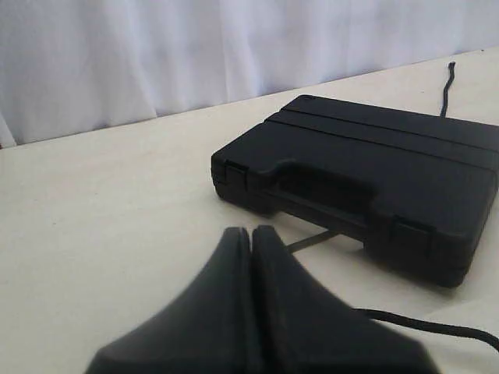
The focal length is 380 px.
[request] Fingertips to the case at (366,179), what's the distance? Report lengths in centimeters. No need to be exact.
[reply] 26 cm
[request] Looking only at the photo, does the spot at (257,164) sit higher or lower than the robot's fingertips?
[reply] higher
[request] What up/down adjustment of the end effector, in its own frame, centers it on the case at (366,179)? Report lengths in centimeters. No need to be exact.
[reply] 6 cm down
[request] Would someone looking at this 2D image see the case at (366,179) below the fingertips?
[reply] no
